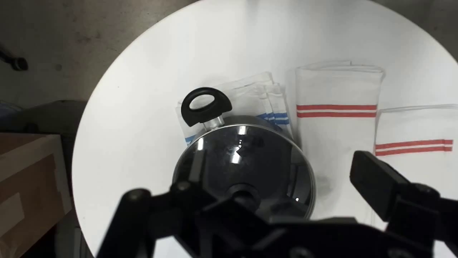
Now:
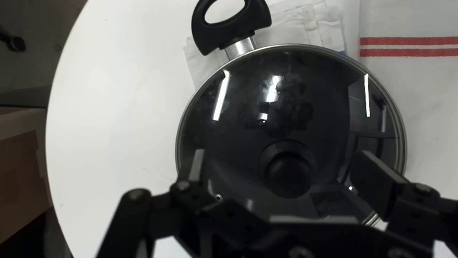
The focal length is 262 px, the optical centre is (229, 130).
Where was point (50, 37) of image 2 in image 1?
[52, 58]
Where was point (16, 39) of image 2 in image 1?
[20, 61]
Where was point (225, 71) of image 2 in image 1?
[203, 139]
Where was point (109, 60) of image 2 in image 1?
[121, 114]
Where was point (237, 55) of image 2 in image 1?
[211, 127]
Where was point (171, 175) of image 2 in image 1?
hidden
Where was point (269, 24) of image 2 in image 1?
[230, 108]
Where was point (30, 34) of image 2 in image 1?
[33, 56]
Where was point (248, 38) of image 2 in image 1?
[218, 117]
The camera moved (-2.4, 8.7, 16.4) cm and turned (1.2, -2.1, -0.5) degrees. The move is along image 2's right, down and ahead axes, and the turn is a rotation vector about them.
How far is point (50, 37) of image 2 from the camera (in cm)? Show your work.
Same point in image 1: (52, 58)
Lens distortion: small
With the camera's turn undone = (52, 58) rotated by (-1.2, 2.1, 0.5) degrees = (67, 64)
Disparity in y = 64 - 37 = 27 px
Pixels from centre = 64 - 130 = -66 px
Depth = (focal length · move down - pixels from centre · move ahead) / disparity = (262 · 8.7 - (-66) · 16.4) / 27 = (2279.4 - (-1082.4)) / 27 = 3361.8 / 27 = 124.5 cm
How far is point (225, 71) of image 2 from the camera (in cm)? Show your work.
Same point in image 1: (203, 139)
Lens distortion: small
With the camera's turn undone = (203, 139) rotated by (-1.2, 2.1, 0.5) degrees = (213, 144)
Disparity in y = 144 - 71 = 73 px
Pixels from centre = 144 - 130 = 14 px
Depth = (focal length · move down - pixels from centre · move ahead) / disparity = (262 · 8.7 - 14 · 16.4) / 73 = (2279.4 - 229.6) / 73 = 2049.8 / 73 = 28.1 cm
